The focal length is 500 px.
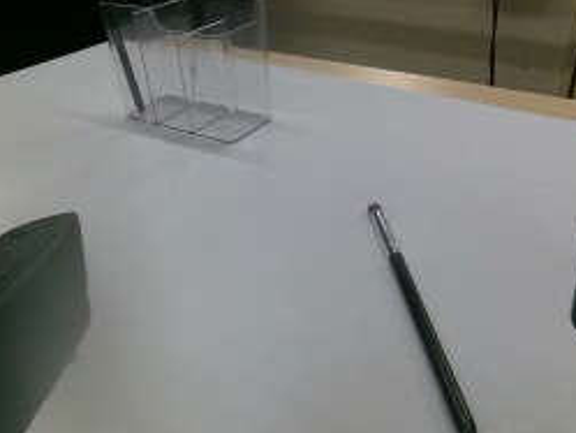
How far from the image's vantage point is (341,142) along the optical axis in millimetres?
384

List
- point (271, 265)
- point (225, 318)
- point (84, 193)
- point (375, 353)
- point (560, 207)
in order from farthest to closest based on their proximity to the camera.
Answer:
1. point (84, 193)
2. point (560, 207)
3. point (271, 265)
4. point (225, 318)
5. point (375, 353)

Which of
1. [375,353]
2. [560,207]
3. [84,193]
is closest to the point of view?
[375,353]

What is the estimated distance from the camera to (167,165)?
369 millimetres

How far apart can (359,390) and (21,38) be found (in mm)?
955

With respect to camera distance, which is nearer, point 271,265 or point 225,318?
point 225,318

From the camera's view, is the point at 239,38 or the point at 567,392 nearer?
the point at 567,392

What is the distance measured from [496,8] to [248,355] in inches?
54.98

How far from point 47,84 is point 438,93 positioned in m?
0.419

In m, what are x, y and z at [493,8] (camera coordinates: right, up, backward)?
(0.554, 0.561, -1.331)

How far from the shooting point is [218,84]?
364 millimetres

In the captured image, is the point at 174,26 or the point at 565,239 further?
the point at 174,26

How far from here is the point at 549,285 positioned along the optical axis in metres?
0.244

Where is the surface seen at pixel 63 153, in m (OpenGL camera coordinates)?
(-0.178, 0.050, -0.394)

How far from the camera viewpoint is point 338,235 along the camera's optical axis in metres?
0.287

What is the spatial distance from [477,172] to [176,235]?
7.88 inches

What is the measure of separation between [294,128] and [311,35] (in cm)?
139.4

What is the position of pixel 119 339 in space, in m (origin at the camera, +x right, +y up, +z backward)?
(-0.077, -0.056, -0.231)

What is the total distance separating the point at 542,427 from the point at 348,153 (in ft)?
0.738

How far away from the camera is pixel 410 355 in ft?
0.705

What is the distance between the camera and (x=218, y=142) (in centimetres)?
39.7

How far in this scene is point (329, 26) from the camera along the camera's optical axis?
1.635m

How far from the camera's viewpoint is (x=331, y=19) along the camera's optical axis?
1.619 m
